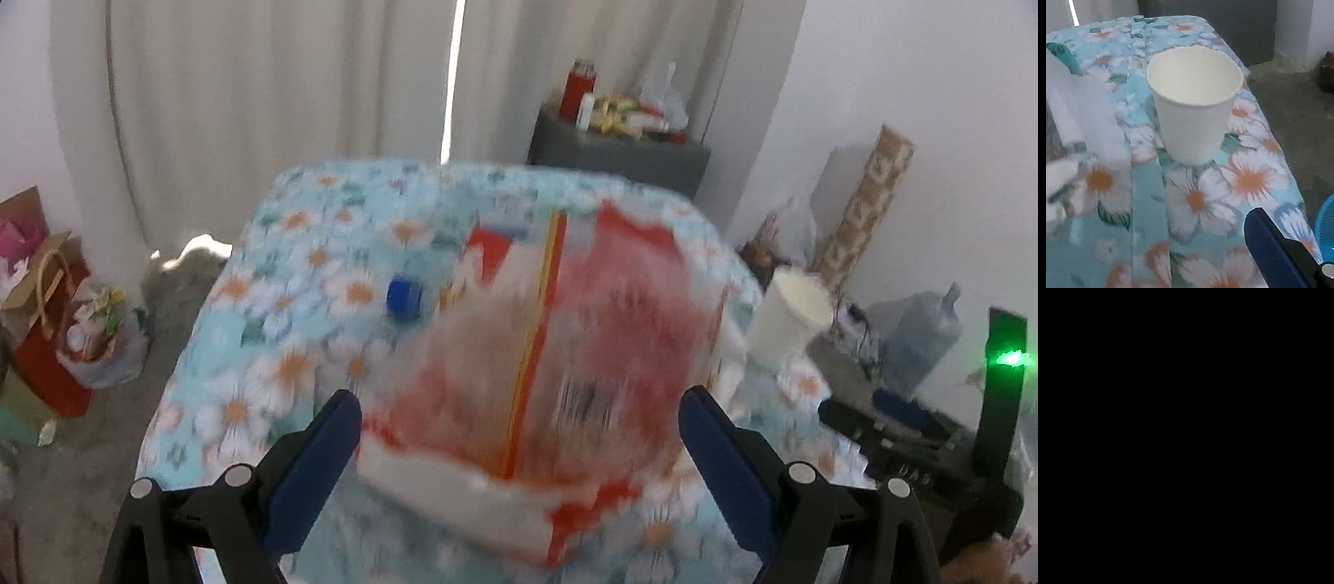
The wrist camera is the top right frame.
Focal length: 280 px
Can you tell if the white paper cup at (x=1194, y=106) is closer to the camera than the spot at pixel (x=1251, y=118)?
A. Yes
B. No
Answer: A.
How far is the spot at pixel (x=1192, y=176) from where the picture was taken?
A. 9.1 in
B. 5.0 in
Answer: A.
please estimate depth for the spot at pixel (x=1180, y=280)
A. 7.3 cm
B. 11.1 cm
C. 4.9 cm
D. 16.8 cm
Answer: D.
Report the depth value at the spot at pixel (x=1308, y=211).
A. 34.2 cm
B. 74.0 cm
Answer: B.
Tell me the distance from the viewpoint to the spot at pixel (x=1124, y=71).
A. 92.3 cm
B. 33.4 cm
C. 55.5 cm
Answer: B.
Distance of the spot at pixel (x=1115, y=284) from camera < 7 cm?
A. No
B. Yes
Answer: A.
